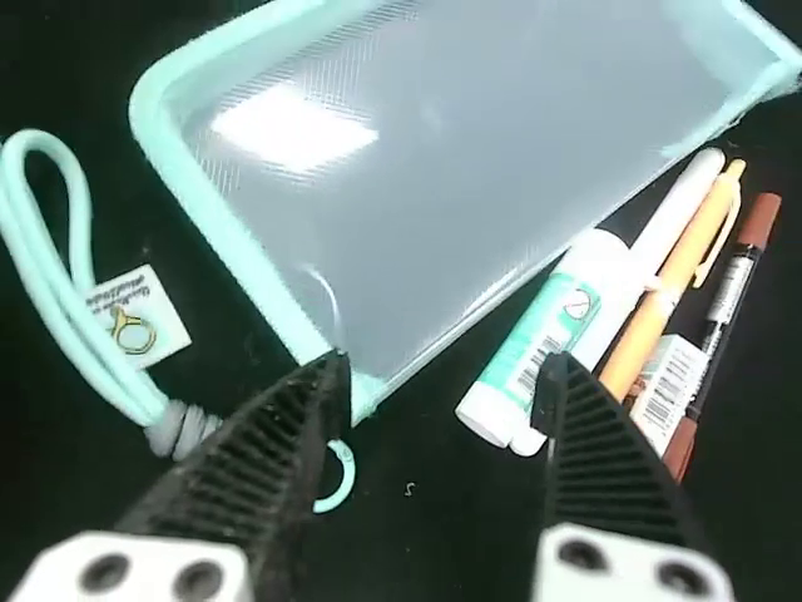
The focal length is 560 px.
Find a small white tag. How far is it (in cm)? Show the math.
Location: (132, 306)
Endpoints: (115, 278), (160, 359)
Apparent size = sqrt((160 - 115)**2 + (359 - 278)**2) = 93 px
True size ~ 3.1 cm
Distance = focal length * true size / apparent size = 560 * 3.1 / 93 = 18.7 cm
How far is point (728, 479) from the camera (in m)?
0.206
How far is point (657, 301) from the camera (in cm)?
19.9
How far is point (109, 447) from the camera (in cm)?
18.0
